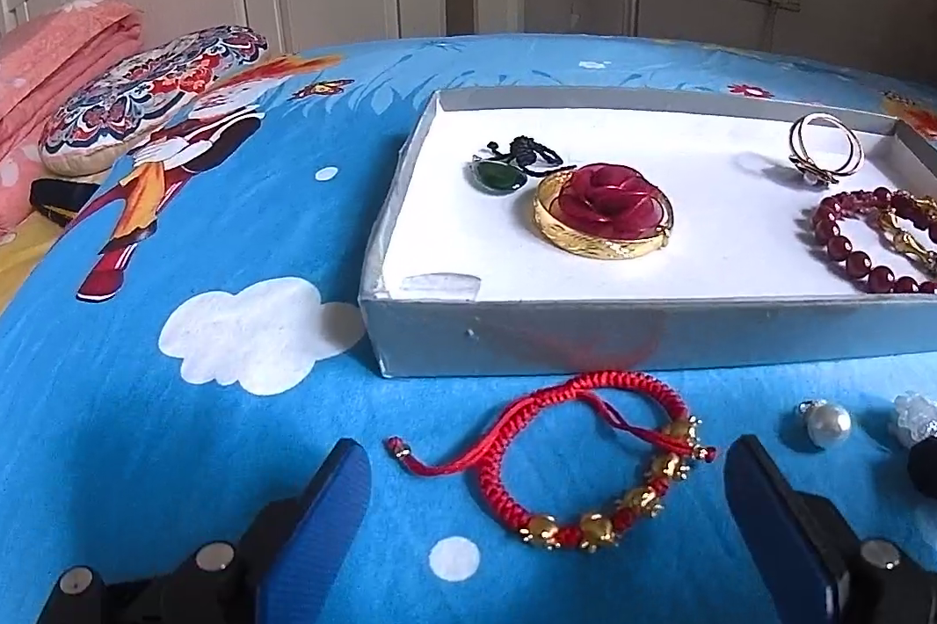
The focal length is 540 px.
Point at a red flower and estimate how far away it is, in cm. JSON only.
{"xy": [606, 201], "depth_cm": 20.8}
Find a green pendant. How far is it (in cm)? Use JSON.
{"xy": [498, 177], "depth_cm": 24.4}
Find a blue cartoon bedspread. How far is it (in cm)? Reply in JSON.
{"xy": [166, 380], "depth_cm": 16.0}
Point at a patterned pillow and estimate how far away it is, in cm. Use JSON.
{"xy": [147, 90], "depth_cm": 48.2}
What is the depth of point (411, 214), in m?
0.203
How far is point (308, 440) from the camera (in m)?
0.147
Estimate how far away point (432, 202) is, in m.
0.226
